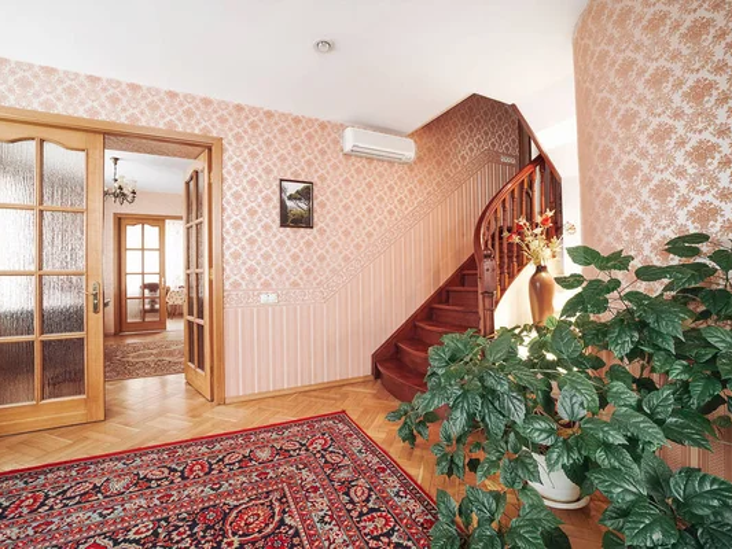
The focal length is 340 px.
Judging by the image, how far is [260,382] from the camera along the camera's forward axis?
309 centimetres

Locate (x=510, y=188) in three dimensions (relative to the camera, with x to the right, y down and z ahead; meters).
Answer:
(1.35, -0.81, 3.26)

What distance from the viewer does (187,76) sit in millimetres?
2575

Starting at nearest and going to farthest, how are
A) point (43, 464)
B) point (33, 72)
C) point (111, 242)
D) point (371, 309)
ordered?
point (43, 464) < point (33, 72) < point (371, 309) < point (111, 242)

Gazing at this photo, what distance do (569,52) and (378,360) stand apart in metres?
3.07

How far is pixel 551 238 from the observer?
3.30 meters

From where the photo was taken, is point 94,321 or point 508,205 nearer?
point 94,321

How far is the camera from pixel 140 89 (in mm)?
2645

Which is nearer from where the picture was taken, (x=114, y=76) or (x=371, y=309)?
(x=114, y=76)

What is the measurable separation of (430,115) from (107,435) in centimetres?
383

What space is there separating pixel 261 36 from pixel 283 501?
8.99ft

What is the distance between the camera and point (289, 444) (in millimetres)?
2213

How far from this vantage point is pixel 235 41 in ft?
7.29

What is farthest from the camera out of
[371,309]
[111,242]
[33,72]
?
[111,242]

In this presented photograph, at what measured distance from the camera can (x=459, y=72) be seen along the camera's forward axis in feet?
8.70

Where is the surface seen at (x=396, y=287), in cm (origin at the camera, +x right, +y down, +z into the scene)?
(33, 15, 385)

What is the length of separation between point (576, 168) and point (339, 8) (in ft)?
6.96

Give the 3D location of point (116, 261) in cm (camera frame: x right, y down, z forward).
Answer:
(-506, -26, 661)

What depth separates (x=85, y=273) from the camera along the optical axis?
100 inches

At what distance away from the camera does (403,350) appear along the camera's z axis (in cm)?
362

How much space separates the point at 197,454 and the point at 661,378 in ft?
8.16

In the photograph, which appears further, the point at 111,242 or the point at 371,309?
the point at 111,242

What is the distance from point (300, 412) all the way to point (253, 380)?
1.94 ft
